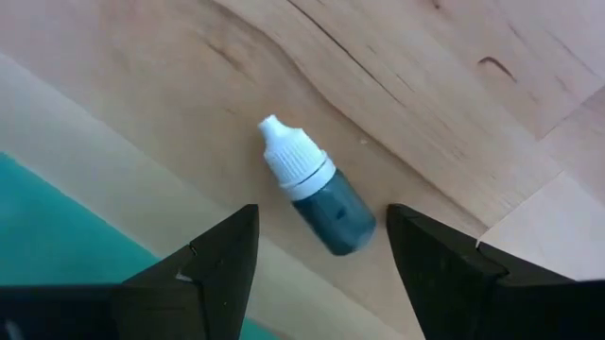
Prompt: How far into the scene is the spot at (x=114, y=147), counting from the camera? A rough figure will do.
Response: The camera depth at the spot at (x=114, y=147) is 11 cm.

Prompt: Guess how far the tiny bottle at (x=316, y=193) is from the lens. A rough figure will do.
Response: The distance from the camera to the tiny bottle at (x=316, y=193) is 10 cm.

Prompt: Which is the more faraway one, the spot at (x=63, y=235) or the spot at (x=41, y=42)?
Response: For the spot at (x=63, y=235) versus the spot at (x=41, y=42), the deeper object is the spot at (x=63, y=235).

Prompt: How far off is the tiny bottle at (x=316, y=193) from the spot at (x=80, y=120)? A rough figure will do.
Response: The 3D distance between the spot at (x=80, y=120) and the tiny bottle at (x=316, y=193) comes to 8 cm.

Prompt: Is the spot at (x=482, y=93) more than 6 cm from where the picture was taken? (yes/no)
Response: Yes.

